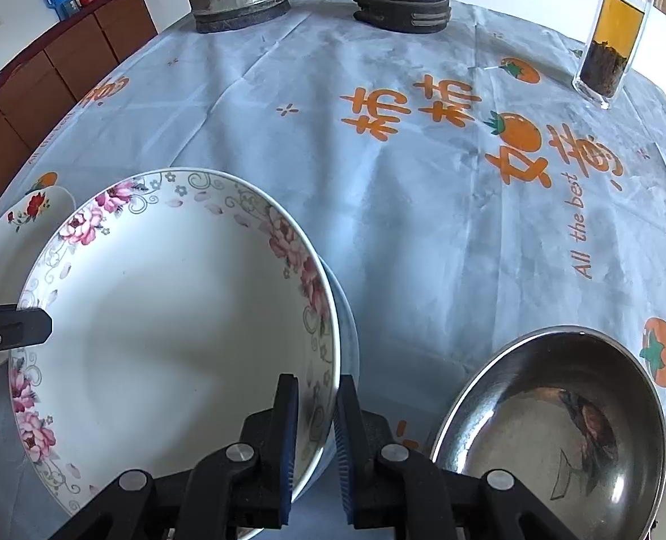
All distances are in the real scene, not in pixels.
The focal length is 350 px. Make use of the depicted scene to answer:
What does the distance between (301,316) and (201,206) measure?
0.08m

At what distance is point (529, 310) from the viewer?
0.19 m

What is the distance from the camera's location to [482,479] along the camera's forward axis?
0.213 feet

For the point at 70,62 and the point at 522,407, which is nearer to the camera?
the point at 522,407

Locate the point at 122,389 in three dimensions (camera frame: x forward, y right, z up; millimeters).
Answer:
(141, -103, -58)

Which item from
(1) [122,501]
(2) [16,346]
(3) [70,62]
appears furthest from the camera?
(3) [70,62]

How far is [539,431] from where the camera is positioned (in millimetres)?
126

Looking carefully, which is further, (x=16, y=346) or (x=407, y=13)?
(x=407, y=13)

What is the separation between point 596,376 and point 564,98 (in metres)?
0.35

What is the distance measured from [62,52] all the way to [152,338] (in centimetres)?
214.1

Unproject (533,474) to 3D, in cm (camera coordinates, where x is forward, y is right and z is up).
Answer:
(12.2, 9.6, -9.3)

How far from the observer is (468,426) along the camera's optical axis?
12.3 cm

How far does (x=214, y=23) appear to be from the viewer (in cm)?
41.5

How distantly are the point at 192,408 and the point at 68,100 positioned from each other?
2.17m

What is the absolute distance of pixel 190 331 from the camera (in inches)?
5.98

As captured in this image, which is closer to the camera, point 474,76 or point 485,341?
point 485,341

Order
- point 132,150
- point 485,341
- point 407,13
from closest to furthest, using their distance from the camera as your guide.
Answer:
point 485,341
point 132,150
point 407,13

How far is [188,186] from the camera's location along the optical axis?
159 mm

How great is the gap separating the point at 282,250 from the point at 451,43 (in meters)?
0.40

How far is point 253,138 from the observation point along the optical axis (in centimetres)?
27.4

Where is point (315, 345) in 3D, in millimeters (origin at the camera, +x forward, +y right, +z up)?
(127, -6, -28)

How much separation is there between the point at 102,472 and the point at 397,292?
0.611ft

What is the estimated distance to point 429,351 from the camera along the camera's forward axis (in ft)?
0.59
